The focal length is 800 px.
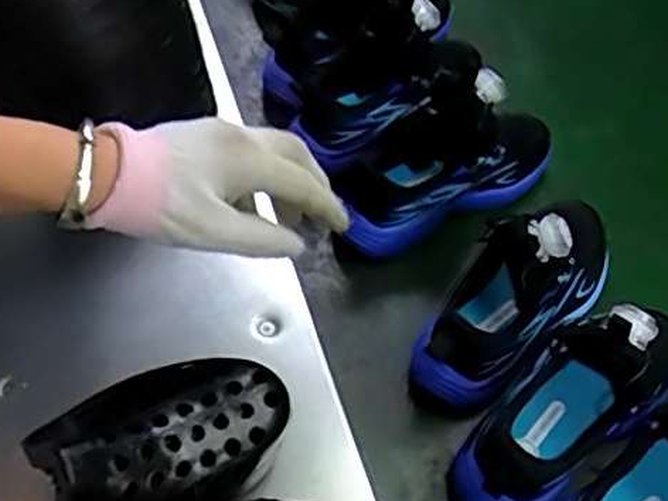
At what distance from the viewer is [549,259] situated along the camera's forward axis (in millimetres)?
550

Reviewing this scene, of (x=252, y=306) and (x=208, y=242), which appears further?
(x=252, y=306)

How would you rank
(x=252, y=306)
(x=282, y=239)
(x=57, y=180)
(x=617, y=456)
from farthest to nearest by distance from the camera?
(x=252, y=306) → (x=617, y=456) → (x=282, y=239) → (x=57, y=180)

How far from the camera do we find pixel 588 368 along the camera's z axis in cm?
57.7

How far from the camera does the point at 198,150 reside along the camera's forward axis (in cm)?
42.3

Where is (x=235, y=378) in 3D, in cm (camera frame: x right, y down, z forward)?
(-5.3, 7.0, 44.0)

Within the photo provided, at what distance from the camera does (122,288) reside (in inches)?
26.08

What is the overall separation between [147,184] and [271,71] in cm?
38.8

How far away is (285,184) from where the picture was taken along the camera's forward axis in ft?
1.439

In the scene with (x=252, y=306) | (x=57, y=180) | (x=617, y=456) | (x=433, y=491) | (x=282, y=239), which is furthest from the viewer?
(x=252, y=306)

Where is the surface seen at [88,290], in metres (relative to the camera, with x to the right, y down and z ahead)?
(-0.203, 0.033, 0.678)

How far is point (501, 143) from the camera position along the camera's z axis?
628 mm

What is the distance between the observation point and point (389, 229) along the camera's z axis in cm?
62.9

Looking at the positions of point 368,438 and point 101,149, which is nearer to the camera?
point 101,149

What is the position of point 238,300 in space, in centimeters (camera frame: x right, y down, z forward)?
(-7.1, 3.8, 60.7)

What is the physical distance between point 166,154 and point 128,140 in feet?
0.064

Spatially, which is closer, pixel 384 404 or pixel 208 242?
pixel 208 242

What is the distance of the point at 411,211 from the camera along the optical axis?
61.9 centimetres

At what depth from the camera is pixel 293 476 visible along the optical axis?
525mm

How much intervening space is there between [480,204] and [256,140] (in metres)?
0.289

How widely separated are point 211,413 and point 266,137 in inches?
6.01

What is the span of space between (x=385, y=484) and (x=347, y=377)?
3.28 inches

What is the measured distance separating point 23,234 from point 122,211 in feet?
1.176
